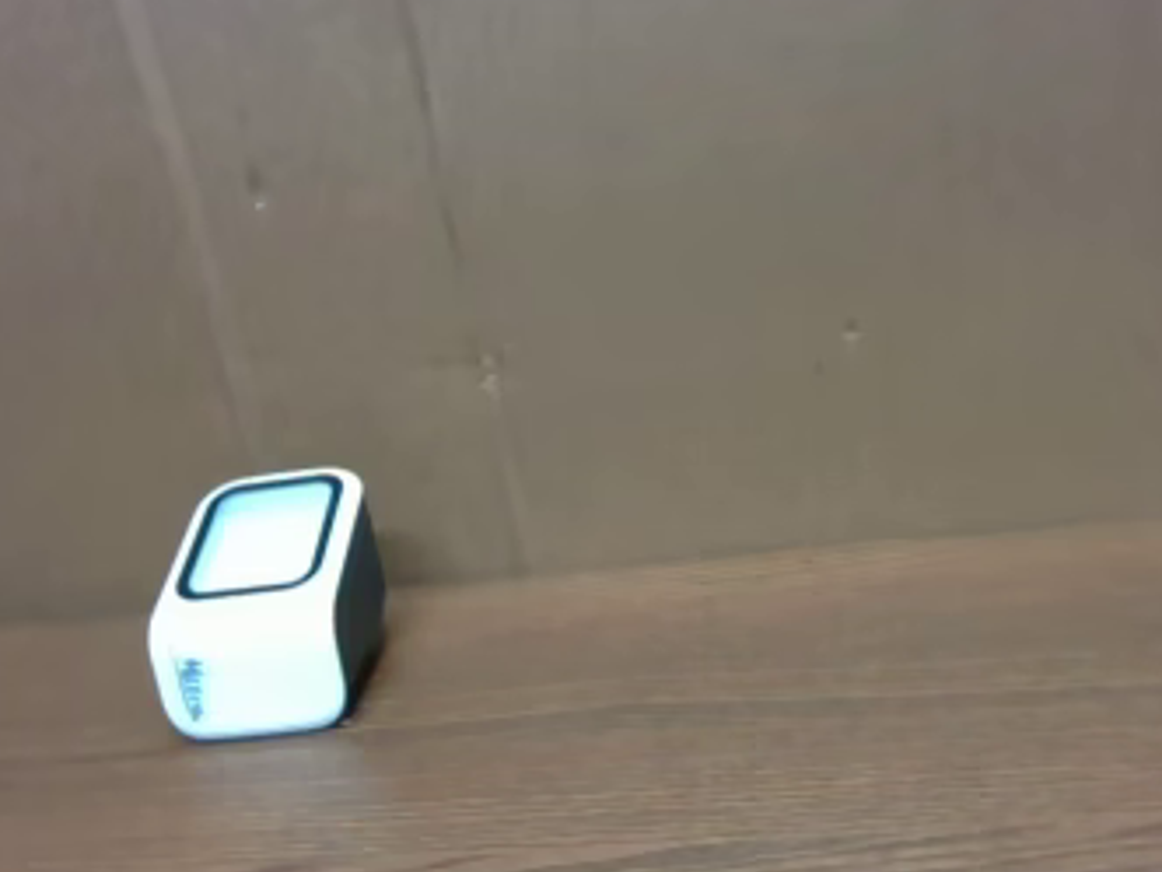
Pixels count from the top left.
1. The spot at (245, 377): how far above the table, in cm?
13.2 cm
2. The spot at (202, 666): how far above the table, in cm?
4.0 cm
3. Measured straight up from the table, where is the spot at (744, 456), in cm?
5.6 cm
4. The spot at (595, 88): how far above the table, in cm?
24.6 cm
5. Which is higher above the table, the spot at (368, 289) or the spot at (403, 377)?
the spot at (368, 289)
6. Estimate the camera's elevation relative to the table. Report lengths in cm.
25.2 cm
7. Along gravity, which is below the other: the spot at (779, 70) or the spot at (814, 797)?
the spot at (814, 797)
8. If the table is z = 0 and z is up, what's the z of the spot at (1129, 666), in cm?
0.0 cm
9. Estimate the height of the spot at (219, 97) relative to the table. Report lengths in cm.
27.2 cm
